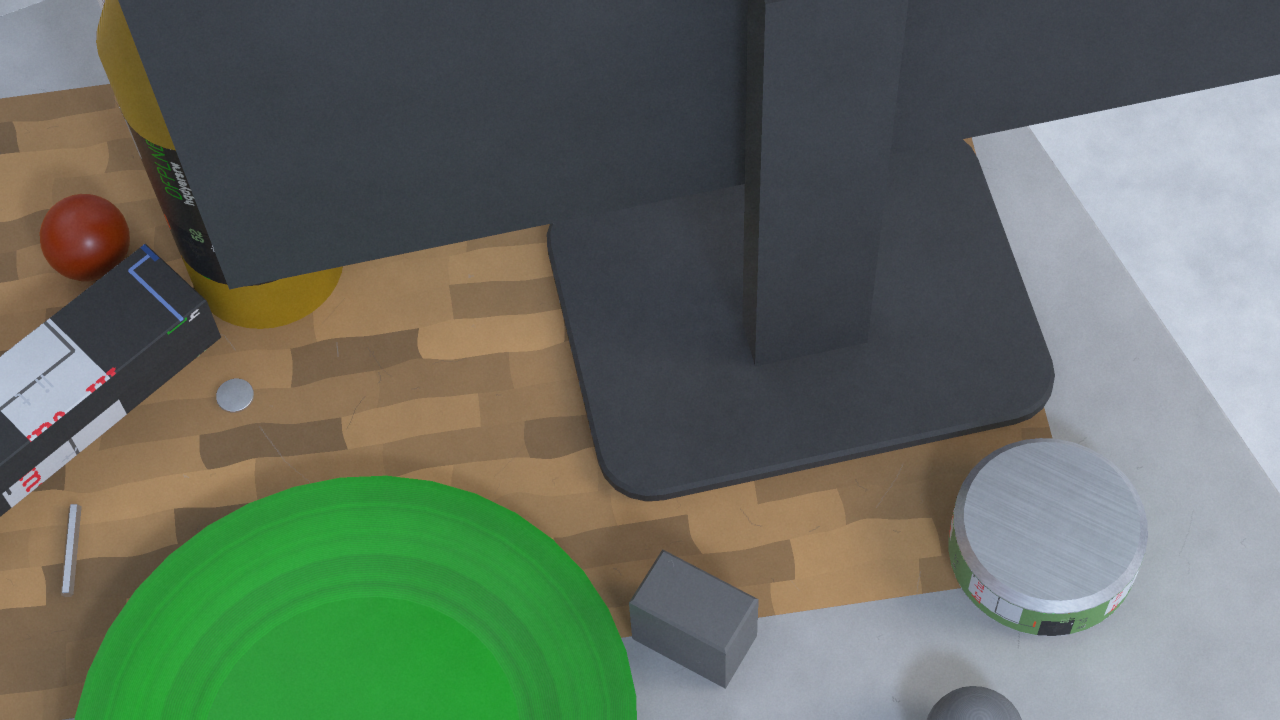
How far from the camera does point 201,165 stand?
83.1cm

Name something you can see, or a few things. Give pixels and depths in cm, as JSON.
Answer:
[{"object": "can", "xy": [1047, 537], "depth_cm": 93.8}, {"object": "coin", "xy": [235, 395], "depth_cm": 102.4}]

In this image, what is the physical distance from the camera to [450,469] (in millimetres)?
1003

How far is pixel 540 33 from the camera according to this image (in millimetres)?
807

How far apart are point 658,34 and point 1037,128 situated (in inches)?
47.06

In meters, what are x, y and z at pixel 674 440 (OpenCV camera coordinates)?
(0.016, 0.037, 0.996)

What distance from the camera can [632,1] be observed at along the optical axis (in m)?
0.80

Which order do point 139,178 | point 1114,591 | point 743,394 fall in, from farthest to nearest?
1. point 139,178
2. point 743,394
3. point 1114,591

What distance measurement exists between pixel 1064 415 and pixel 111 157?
0.50 meters

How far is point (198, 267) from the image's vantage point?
1.01 metres

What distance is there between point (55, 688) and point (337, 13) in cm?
36.2

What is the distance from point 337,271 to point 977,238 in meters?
0.31

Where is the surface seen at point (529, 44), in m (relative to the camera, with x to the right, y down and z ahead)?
(-0.042, -0.119, 0.811)

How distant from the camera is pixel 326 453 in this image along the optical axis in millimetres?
1010

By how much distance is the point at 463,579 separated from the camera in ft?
3.17

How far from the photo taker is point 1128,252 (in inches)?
74.50

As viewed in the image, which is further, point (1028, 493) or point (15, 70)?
point (15, 70)

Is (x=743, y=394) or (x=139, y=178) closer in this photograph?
(x=743, y=394)
